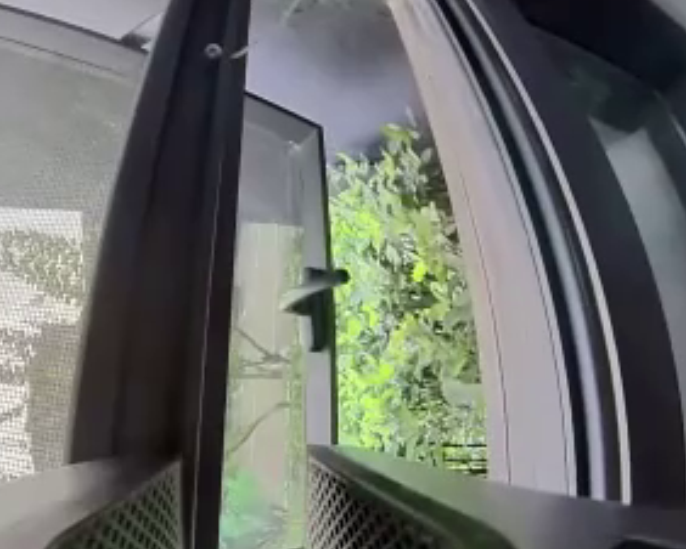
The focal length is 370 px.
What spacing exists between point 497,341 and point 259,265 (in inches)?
13.34

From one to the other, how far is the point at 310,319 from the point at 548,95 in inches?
14.95

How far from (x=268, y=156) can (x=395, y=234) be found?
0.246 meters

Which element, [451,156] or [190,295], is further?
[451,156]

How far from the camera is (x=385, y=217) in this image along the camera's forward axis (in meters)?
0.637

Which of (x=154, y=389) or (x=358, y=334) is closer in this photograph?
(x=154, y=389)

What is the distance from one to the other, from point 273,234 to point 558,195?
1.363 feet

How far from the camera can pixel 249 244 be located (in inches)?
20.13

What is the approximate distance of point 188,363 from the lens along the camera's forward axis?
3.98 inches

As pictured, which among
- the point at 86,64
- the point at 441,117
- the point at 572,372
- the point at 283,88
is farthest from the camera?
the point at 283,88

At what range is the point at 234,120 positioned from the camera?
0.130m

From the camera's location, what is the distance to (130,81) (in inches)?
17.73

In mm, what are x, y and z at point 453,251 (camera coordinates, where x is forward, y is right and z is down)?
(478, 142, -29)

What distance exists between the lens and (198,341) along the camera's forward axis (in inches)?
4.09

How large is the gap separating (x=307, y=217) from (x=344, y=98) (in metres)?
0.284

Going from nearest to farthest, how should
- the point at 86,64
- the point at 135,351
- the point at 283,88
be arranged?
the point at 135,351, the point at 86,64, the point at 283,88

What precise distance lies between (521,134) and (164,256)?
8.42 inches

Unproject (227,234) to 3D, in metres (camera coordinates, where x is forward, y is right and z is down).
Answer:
(0.117, -0.038, -0.013)

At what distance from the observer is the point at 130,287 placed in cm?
9.8

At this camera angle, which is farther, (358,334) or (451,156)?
(358,334)

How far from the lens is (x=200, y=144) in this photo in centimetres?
12.1

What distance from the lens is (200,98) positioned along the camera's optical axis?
4.98 inches

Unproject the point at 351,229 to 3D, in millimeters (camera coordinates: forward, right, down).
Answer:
(707, 17, -85)
